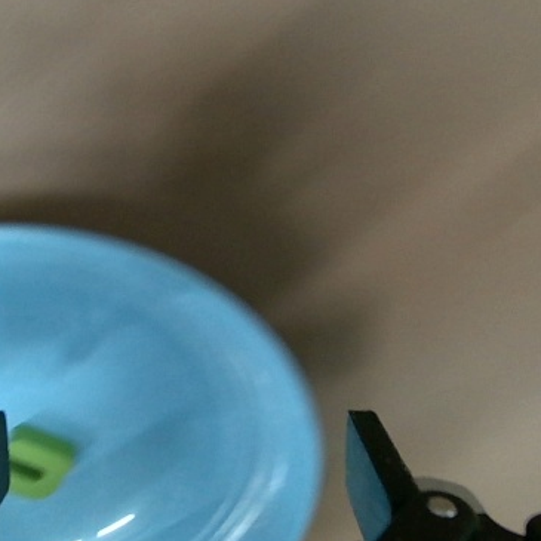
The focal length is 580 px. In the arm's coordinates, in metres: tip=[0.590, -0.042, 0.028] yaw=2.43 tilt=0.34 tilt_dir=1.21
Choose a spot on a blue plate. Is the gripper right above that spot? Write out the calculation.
Blue plate: at (226, 349)
Going straight down, the gripper lands at: (173, 364)
Gap right in the picture ≈ 0.017 m
Gap up in the picture ≈ 0.008 m
Picture right, in the arm's axes = (cos(yaw), sin(yaw)) = (cos(2.43), sin(2.43)) = (-0.757, 0.653)
Picture up, in the arm's axes = (-sin(yaw), cos(yaw)) = (-0.653, -0.757)
Move = gap right × picture right + gap up × picture up = 0.017 × (-0.757, 0.653) + 0.008 × (-0.653, -0.757) = (-0.018, 0.005) m
Goal = tip + move = (0.590, -0.042) + (-0.018, 0.005) = (0.572, -0.037) m
Distance to move = √((-0.018)² + 0.005²) = 0.019 m
Lined up (within 0.02 m)? 0.019 < 0.02, so yes
